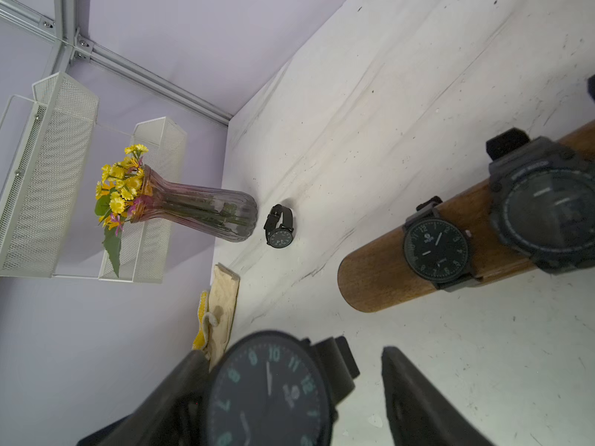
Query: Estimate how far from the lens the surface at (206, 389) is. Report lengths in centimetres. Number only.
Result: 7
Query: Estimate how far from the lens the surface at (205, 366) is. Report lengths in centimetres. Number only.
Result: 9
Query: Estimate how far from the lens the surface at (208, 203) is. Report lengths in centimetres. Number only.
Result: 47
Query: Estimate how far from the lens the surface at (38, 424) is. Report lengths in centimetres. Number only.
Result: 45
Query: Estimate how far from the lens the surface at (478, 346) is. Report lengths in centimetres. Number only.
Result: 21
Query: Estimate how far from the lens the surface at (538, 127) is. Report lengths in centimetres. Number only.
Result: 21
